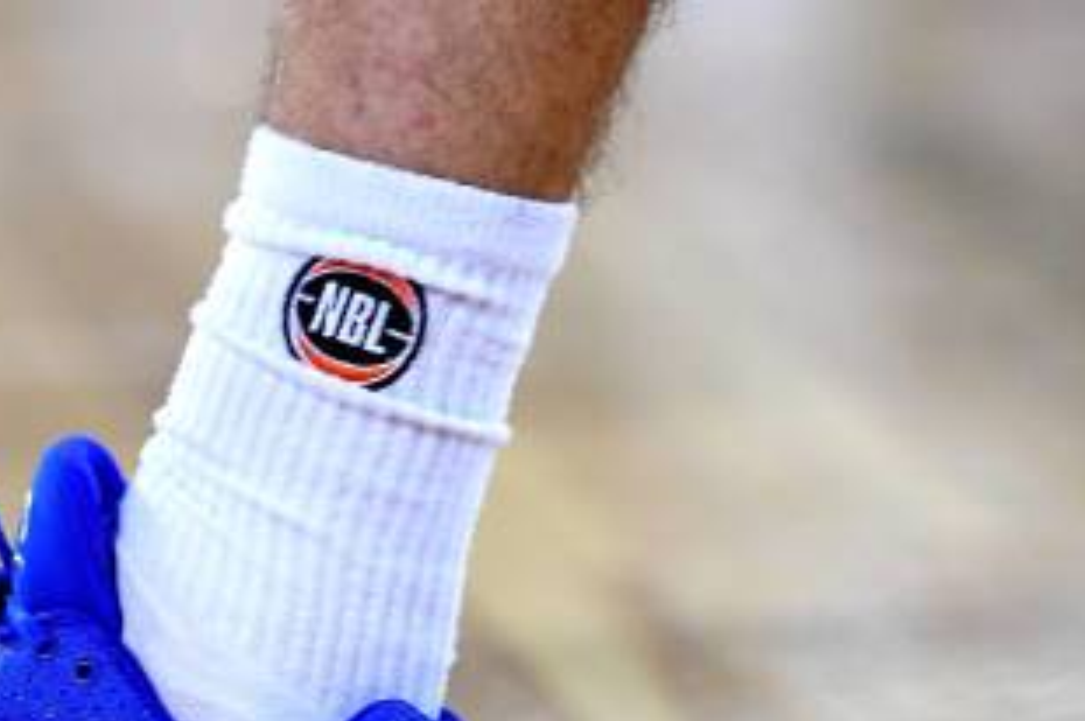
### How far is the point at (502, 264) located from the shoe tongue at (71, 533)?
0.14 m

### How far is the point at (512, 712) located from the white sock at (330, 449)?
0.41 m

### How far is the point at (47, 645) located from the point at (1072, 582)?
0.59 m

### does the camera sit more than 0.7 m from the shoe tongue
yes

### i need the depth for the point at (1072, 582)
1.76 m

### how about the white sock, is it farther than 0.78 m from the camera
yes

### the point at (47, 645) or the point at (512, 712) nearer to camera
the point at (47, 645)

